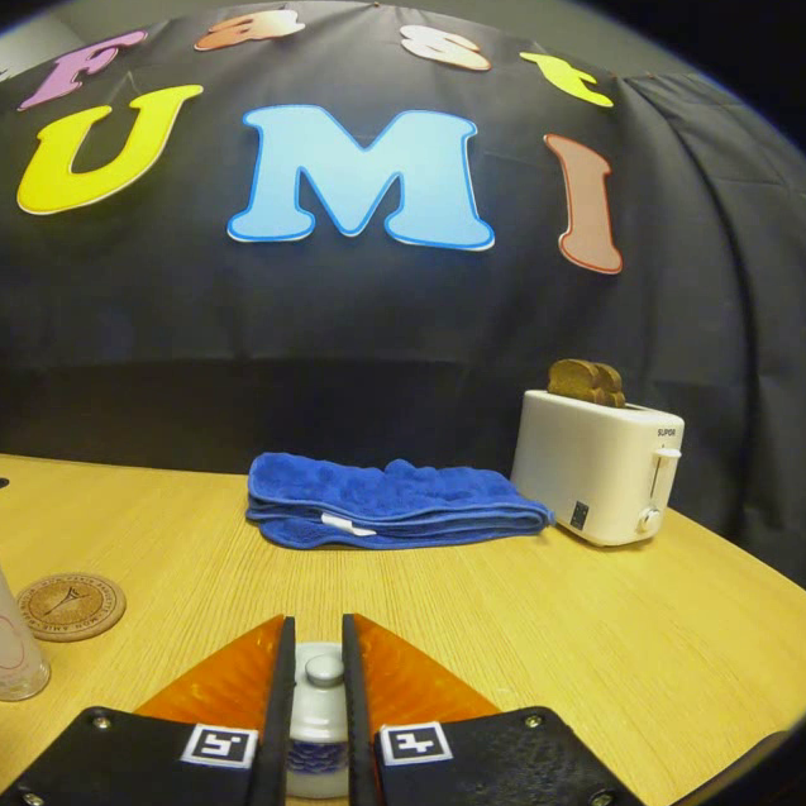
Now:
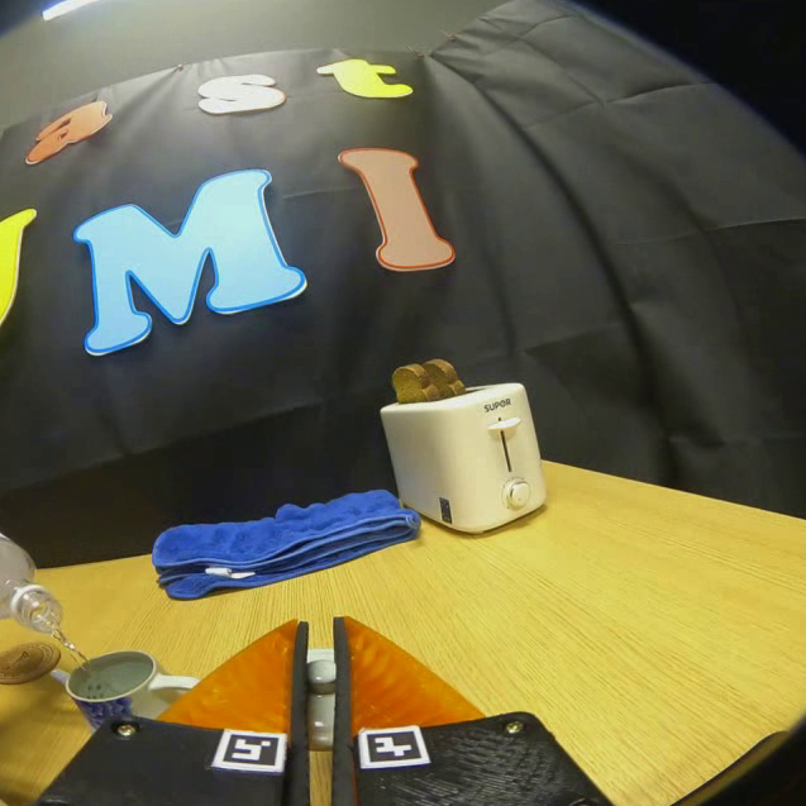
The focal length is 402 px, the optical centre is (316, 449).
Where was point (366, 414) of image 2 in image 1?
[507, 391]
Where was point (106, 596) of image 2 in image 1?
[176, 521]
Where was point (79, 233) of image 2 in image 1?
[249, 118]
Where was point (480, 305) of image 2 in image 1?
[628, 324]
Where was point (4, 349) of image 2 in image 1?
[123, 211]
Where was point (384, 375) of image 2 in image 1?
[537, 359]
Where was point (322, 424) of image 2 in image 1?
[461, 388]
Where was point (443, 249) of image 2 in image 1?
[614, 258]
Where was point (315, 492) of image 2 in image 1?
[431, 456]
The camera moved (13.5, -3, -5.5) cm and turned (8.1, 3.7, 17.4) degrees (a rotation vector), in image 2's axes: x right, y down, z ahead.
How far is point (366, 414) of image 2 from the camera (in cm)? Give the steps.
Same point in image 1: (507, 391)
Lens distortion: too large to triangulate
Depth ≈ 62.7 cm
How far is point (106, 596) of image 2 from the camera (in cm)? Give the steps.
Same point in image 1: (176, 521)
Lens distortion: too large to triangulate
Depth ≈ 44.0 cm
